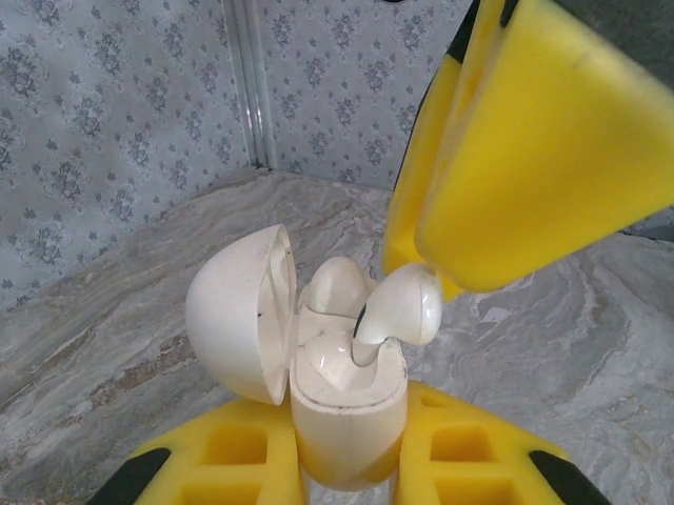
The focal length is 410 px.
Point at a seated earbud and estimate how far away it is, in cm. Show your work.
Location: (403, 307)
Endpoints: (355, 326), (442, 295)
Size in pixels = sqrt((442 - 355)^2 + (326 - 295)^2) = 92 px
Physical size ≈ 1.6 cm
Depth = focal length * physical size / size in pixels = 410 * 1.6 / 92 = 7.1 cm
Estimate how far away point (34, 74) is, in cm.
46.6
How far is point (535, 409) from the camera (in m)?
0.342
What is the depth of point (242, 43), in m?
0.722
